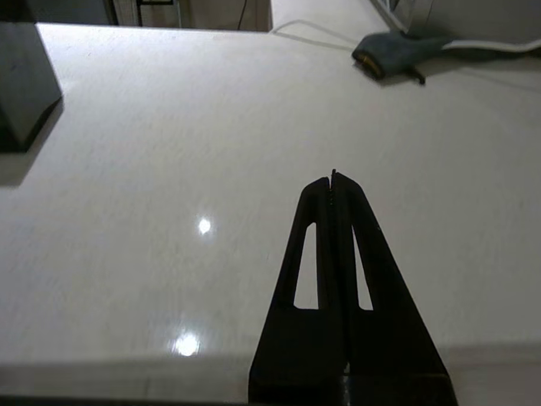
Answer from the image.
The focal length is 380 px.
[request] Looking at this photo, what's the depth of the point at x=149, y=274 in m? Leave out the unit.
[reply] 0.327
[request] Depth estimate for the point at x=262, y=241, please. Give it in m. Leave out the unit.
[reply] 0.351
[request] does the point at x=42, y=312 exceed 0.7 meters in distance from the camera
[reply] Nope.
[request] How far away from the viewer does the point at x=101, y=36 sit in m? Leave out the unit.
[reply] 0.642
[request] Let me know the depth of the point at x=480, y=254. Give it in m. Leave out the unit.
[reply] 0.345
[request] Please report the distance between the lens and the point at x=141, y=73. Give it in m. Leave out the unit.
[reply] 0.558
